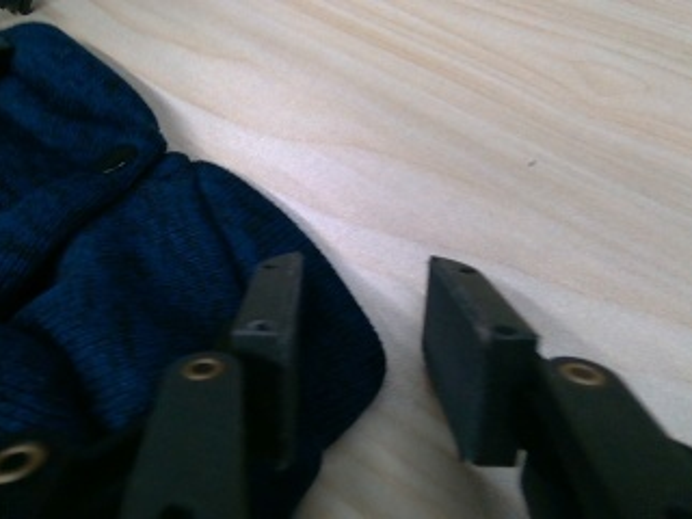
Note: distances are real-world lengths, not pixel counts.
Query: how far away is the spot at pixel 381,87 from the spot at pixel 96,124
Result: 8.3 centimeters
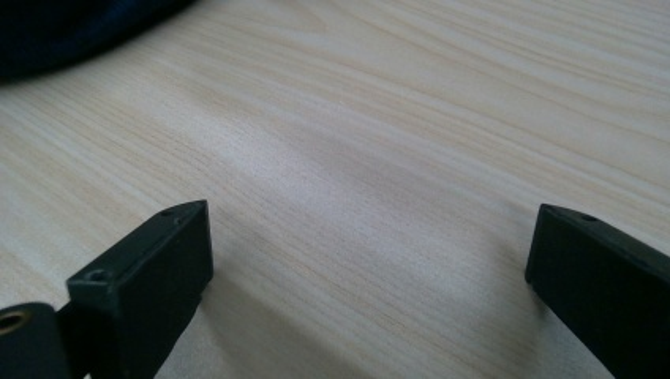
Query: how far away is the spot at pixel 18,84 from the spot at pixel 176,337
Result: 13.5 centimeters
